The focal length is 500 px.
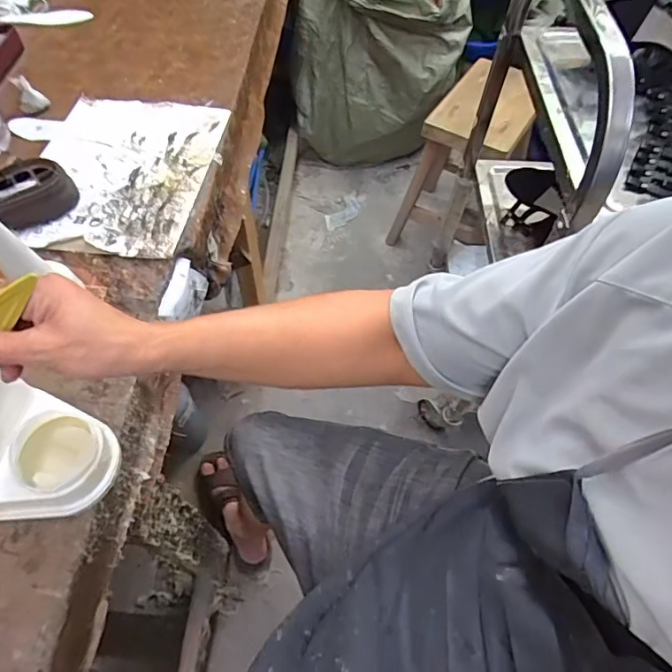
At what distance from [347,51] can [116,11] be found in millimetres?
668

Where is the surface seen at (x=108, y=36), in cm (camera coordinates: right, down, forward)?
(-40.0, -52.6, 81.2)

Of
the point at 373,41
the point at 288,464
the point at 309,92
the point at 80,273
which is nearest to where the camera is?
the point at 80,273

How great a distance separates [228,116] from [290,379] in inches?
19.07

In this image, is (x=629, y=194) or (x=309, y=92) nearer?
(x=629, y=194)

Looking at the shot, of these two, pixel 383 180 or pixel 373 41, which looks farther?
pixel 383 180

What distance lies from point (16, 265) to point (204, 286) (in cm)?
21.8

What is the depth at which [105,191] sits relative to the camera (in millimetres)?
623

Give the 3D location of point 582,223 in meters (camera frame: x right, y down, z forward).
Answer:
(0.271, -0.127, 0.557)

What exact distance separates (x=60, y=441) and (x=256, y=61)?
2.406ft

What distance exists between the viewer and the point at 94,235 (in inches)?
22.68

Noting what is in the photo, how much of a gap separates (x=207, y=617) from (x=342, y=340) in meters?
0.728

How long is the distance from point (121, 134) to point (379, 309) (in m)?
0.503

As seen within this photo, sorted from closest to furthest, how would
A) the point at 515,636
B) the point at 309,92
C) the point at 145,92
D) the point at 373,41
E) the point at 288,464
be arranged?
the point at 515,636, the point at 288,464, the point at 145,92, the point at 373,41, the point at 309,92

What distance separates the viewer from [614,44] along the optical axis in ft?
1.750

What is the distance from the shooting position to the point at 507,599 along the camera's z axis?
32.5cm

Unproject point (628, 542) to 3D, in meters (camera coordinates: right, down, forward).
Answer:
(0.129, 0.090, 0.237)

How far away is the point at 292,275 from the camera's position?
1.411 meters

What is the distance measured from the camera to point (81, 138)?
0.674 metres

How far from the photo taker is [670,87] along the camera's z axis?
70.7cm

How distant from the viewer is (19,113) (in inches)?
27.66

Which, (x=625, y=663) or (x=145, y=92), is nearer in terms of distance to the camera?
(x=625, y=663)

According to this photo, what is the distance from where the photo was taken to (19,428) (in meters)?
0.415
